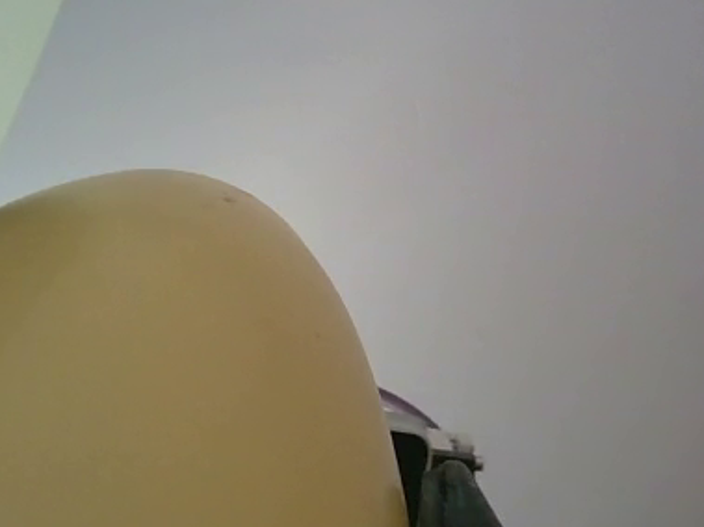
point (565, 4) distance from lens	0.658 meters
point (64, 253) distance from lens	0.087 meters
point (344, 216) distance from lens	0.717 meters
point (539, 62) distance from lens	0.666 meters
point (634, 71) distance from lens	0.646 meters
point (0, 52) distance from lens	0.829 meters
